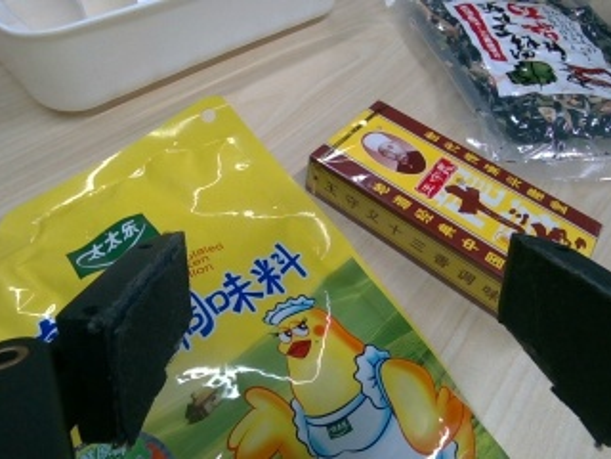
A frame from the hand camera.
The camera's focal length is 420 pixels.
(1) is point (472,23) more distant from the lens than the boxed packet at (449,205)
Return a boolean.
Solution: true
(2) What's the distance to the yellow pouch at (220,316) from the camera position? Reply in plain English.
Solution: 14.1 centimetres from the camera.
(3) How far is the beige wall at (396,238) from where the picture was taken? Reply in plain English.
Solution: The camera can't see the beige wall from here.
